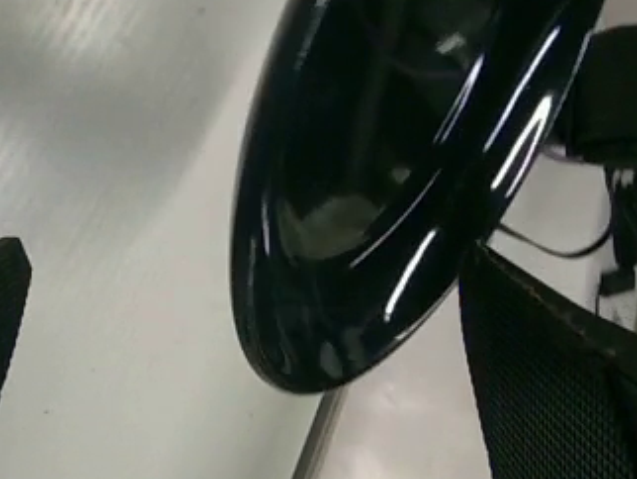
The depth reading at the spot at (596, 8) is 0.206 meters.
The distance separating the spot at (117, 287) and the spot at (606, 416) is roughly 0.241 meters.
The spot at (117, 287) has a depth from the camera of 0.302 meters.
